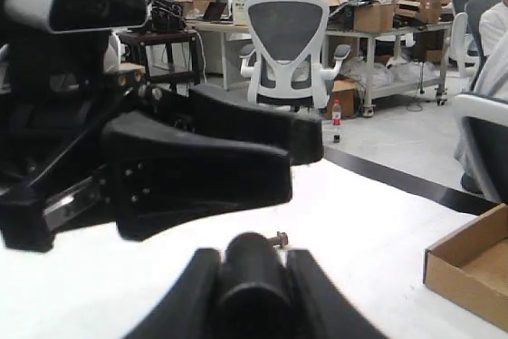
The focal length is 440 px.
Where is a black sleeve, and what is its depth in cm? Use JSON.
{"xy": [252, 308], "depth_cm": 9.3}
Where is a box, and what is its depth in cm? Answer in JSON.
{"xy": [489, 264], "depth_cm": 46.8}
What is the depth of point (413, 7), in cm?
363.5
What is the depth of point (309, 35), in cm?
256.3
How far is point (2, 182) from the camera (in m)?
0.226
